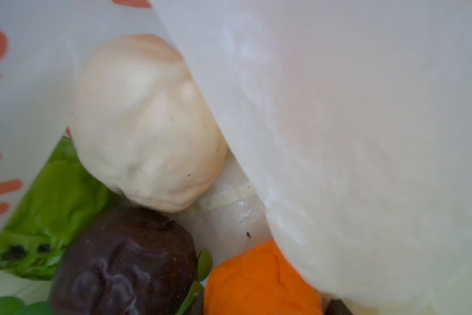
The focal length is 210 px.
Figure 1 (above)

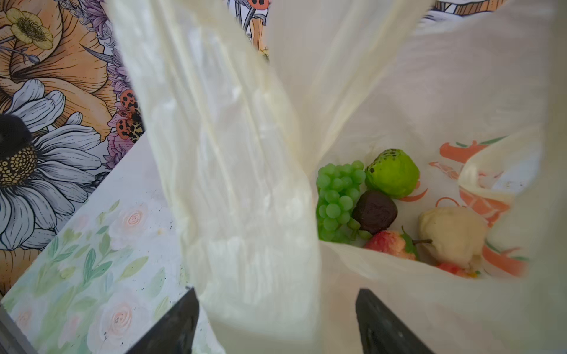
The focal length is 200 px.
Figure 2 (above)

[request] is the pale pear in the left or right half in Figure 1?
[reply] left
